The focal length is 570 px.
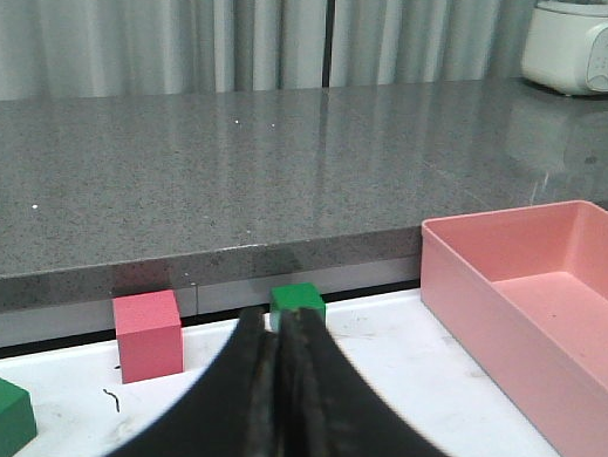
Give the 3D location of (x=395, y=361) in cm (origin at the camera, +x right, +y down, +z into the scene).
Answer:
(9.4, 13.7, 59.9)

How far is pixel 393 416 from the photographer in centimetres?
8.0

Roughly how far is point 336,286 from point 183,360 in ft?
0.65

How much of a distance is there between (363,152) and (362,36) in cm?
47.7

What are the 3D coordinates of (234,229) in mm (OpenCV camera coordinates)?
(-78, 1, 643)

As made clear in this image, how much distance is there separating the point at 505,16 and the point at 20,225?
115.4 centimetres

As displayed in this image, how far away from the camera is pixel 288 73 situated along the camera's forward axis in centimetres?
124.0

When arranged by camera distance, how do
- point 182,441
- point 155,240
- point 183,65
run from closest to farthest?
point 182,441
point 155,240
point 183,65

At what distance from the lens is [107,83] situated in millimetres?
1102

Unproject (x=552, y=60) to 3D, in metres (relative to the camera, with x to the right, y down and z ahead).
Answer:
(0.515, -0.349, 1.214)

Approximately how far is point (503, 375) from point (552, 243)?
0.25 meters

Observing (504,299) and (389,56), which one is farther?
(389,56)

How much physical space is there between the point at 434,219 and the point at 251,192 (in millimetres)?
229

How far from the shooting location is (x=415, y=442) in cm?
7.3

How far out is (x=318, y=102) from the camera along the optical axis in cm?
112.1

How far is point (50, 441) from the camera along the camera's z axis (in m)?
0.49

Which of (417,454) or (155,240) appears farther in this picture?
(155,240)

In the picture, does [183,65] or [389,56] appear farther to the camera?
[389,56]

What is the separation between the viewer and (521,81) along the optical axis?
52.87 inches

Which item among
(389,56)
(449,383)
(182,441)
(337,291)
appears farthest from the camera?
(389,56)

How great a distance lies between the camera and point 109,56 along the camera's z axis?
1.09 metres

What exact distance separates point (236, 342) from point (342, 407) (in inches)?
1.14

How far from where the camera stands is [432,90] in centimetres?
124.4
